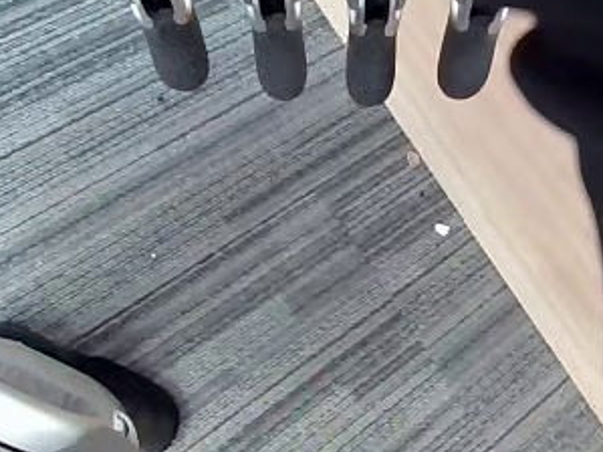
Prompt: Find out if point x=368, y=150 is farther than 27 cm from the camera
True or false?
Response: True

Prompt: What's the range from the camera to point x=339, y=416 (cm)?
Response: 60.4 cm

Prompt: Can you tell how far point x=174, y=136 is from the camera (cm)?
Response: 62.6 cm

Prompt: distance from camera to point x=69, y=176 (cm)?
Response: 60.4 cm

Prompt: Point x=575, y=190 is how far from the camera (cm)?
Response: 62.8 cm

